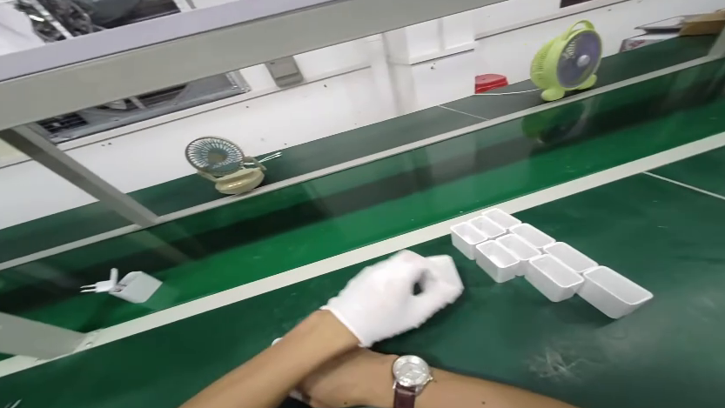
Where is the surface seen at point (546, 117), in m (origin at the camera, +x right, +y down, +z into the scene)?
(0.707, -0.437, 1.034)

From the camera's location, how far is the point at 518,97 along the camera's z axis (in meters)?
1.236

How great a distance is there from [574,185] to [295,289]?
23.37 inches

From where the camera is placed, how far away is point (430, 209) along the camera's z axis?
0.576m

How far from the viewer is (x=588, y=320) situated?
324 millimetres

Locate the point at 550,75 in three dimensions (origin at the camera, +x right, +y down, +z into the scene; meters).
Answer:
(0.605, -0.548, 0.869)

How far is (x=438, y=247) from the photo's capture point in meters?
0.480

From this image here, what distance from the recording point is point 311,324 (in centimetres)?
27.9

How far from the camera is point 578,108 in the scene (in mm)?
1028

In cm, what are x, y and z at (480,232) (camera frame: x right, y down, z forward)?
(19.4, 6.2, 43.9)

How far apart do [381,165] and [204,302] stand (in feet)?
5.946

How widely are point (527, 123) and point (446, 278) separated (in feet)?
3.521

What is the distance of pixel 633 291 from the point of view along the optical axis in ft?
0.967

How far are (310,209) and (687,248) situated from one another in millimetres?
864

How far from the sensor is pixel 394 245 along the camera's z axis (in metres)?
0.478

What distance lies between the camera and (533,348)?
1.009 ft
